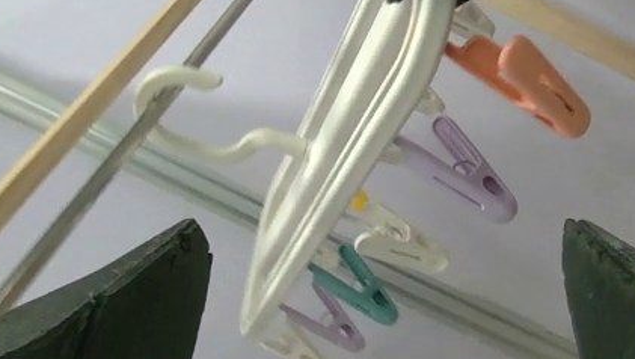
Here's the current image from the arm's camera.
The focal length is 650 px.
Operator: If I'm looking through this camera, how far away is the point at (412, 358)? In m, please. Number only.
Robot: 0.693
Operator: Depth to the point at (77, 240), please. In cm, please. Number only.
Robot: 67.0
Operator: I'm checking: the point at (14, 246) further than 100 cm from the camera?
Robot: No.
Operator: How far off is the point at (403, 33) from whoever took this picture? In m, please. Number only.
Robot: 0.268
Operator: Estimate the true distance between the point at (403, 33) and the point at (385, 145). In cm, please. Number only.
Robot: 4.7
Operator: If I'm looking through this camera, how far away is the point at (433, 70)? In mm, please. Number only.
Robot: 251
